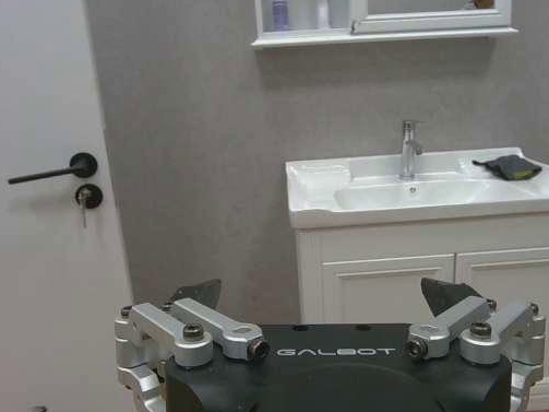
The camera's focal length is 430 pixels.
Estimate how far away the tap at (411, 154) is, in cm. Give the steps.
Real size: about 18.8 cm
Edge pixels: (410, 179), (414, 121)
Size in the image = sqrt((414 - 410)^2 + (179 - 121)^2) = 58 px
Depth = focal length * real size / size in the image = 430 * 18.8 / 58 = 139.4 cm
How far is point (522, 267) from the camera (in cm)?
107.9
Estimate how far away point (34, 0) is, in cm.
77.1
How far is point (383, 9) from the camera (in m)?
1.274
